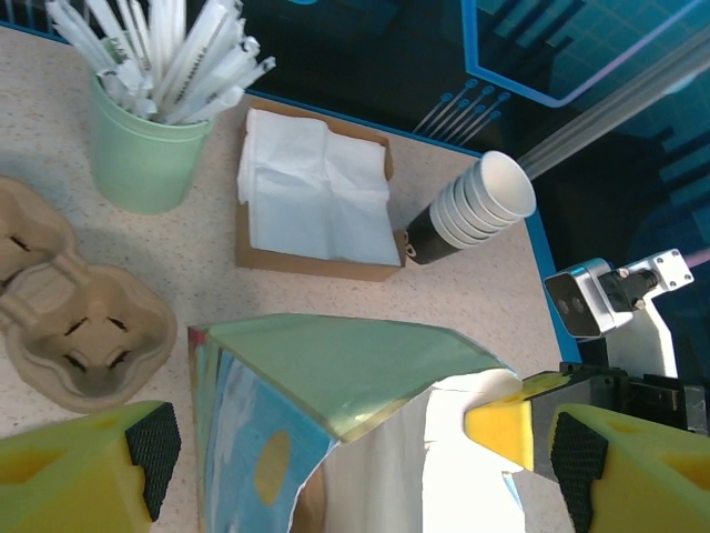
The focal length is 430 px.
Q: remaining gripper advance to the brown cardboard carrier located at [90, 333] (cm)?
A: 23.5 cm.
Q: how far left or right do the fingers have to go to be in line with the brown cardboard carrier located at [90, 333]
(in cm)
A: Left 23.7 cm.
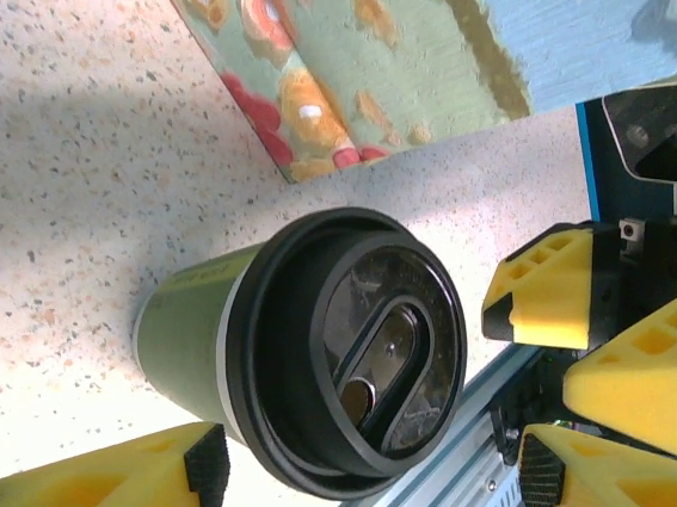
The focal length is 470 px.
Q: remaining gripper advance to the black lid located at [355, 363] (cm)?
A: 3.9 cm.
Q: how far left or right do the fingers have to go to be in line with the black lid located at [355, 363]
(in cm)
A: Left 0.5 cm.
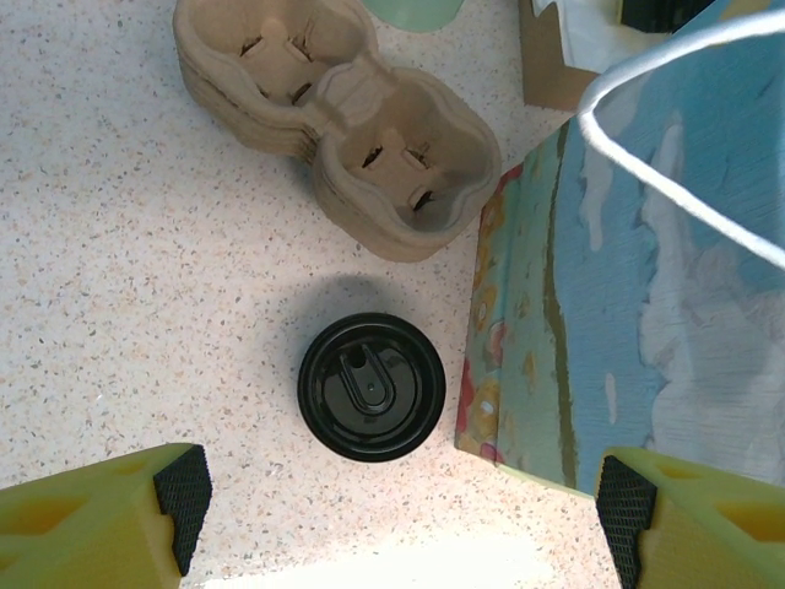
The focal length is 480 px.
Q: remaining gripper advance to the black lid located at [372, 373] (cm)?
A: 18.1 cm.
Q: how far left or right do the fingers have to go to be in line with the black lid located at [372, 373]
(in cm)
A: Left 1.8 cm.
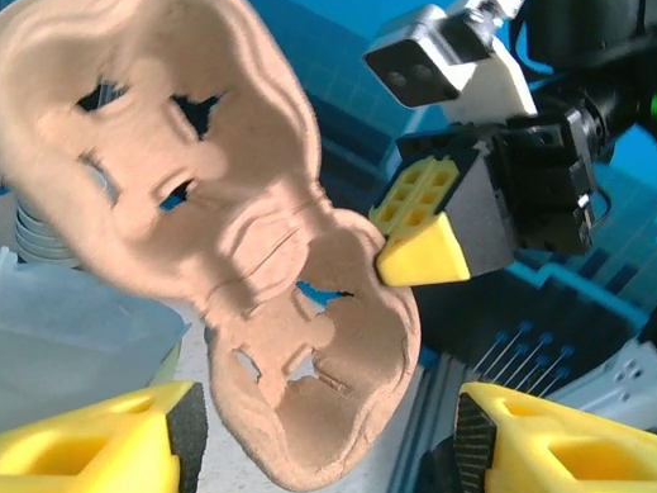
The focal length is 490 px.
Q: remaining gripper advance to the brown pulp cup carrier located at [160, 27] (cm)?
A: 12.3 cm.
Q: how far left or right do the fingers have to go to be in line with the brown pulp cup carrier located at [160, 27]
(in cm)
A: Left 6.2 cm.
